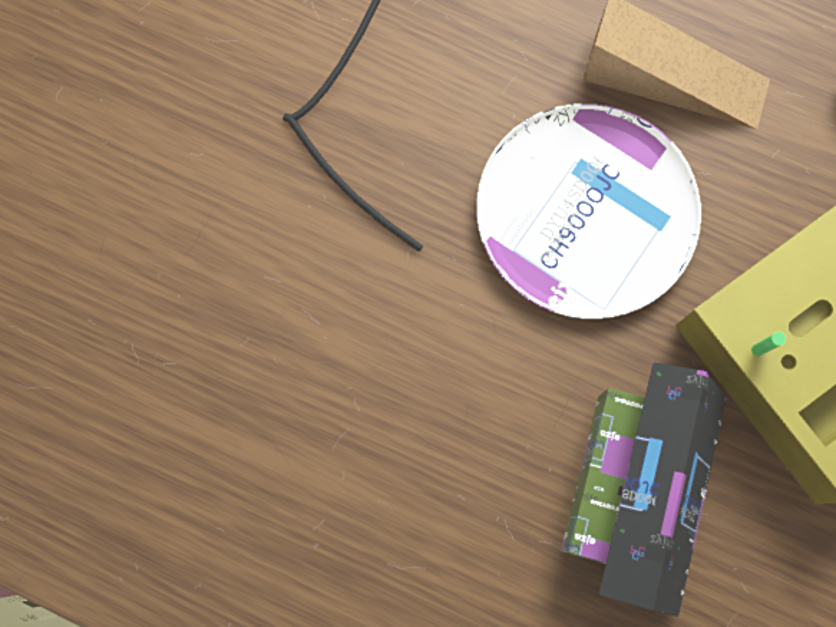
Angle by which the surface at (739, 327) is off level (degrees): 0
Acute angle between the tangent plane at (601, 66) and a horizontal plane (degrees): 90
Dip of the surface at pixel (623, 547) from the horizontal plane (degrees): 25
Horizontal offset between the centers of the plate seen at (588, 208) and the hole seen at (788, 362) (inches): 7
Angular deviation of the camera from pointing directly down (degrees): 11
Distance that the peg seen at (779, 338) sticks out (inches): 2
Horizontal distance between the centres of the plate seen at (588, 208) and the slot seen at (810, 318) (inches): 7
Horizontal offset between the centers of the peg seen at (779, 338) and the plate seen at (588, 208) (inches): 6
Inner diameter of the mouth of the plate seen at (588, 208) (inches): 7
